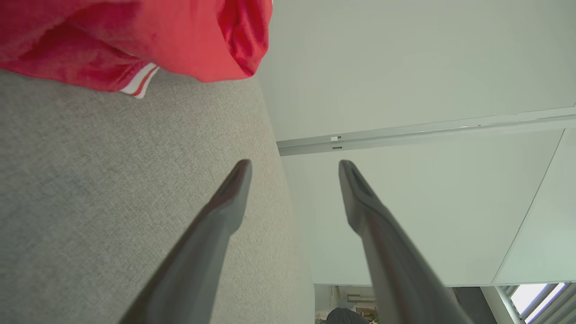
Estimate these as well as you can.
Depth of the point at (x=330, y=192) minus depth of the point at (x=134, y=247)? ~77.7 cm
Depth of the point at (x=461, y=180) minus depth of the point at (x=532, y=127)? ~14.6 cm
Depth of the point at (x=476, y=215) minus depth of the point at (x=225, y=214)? ~75.9 cm
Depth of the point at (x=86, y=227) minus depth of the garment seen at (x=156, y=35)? ~3.5 cm
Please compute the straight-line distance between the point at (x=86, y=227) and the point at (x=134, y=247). ~3.4 cm
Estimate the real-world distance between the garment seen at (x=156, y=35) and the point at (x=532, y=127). ~97.0 cm
